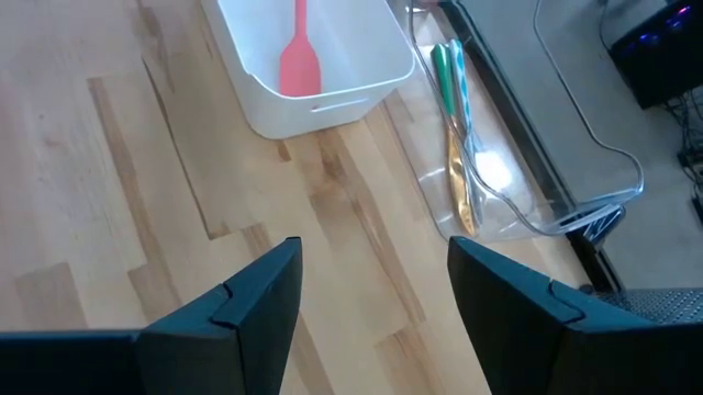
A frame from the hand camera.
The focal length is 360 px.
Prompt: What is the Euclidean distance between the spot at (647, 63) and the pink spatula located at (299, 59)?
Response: 262.3 cm

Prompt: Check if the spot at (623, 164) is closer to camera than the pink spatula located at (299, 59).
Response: No

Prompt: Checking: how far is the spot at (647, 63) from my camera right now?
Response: 210.4 cm

